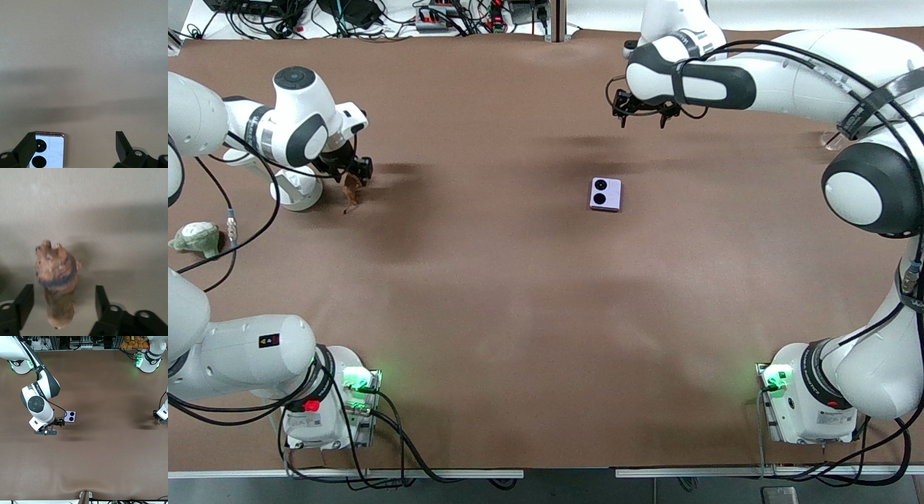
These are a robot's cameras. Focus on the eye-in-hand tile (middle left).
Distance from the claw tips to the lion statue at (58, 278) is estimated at 5.3 cm.
